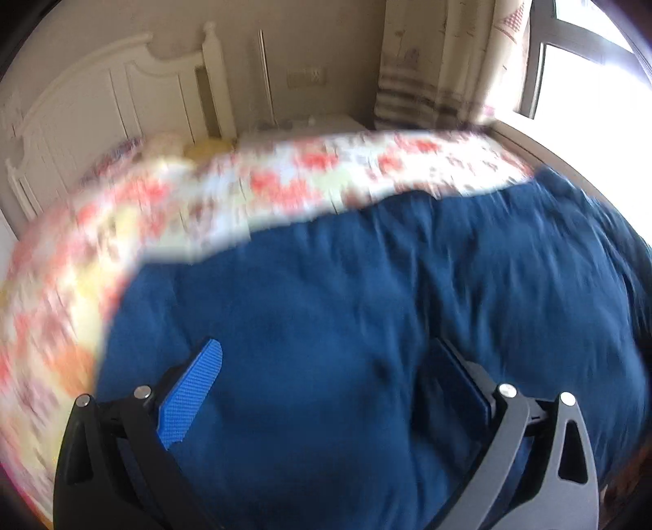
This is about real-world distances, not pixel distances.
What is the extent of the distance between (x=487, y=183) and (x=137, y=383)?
51.5 cm

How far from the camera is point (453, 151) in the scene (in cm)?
42.8

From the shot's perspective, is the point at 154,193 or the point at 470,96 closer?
the point at 154,193

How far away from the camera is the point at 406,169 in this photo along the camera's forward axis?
0.366m

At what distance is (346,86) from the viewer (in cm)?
94.6

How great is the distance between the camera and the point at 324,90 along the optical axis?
94.2 centimetres

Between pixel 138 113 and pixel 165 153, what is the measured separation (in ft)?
1.098

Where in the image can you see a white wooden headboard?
[102, 114]

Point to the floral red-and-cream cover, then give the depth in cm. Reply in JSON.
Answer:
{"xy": [285, 192], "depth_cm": 32.9}

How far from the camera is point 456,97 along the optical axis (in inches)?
21.36

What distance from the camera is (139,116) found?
72.5 cm

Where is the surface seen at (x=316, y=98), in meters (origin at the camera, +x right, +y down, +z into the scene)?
(-0.038, -0.787, 0.963)

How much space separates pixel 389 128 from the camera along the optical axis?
2.786ft

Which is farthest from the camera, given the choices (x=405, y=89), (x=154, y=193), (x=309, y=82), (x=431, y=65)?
(x=309, y=82)

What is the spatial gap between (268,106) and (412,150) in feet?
2.702

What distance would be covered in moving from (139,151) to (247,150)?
660 millimetres

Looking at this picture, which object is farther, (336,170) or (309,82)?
(309,82)

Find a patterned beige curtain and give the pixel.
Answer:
(440,61)

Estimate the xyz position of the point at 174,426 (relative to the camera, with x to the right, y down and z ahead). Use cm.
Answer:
(-5.4, 5.6, 6.6)

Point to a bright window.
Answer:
(591, 82)

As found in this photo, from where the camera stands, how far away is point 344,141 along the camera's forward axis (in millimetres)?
442
